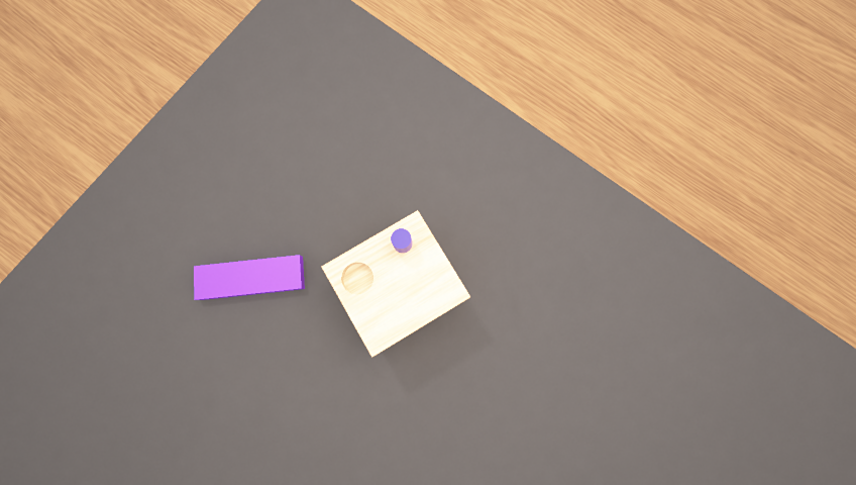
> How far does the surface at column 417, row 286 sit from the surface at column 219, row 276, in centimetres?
15.0
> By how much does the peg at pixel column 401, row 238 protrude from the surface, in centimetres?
1.8
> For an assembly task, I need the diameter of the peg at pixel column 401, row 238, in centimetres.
1.2
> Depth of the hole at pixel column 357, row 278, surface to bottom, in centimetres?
0.8
